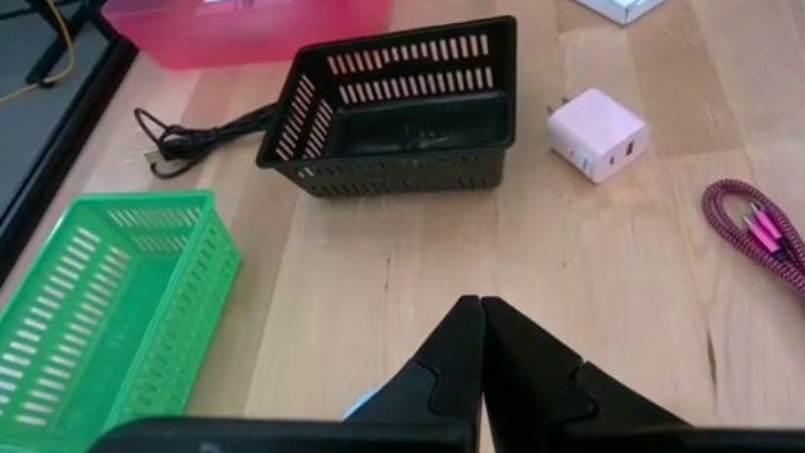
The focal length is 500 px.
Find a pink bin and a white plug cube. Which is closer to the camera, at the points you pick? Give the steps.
Pink bin: pixel (192, 34), depth: about 43.8 cm
White plug cube: pixel (599, 134), depth: about 27.9 cm
Compare the depths: 27.9 < 43.8
Answer: white plug cube
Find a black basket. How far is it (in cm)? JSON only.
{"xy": [395, 122], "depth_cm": 36.0}
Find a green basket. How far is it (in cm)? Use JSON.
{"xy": [84, 365], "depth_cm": 31.1}
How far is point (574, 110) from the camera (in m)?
0.292
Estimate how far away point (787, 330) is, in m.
0.223
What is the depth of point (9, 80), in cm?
248.4
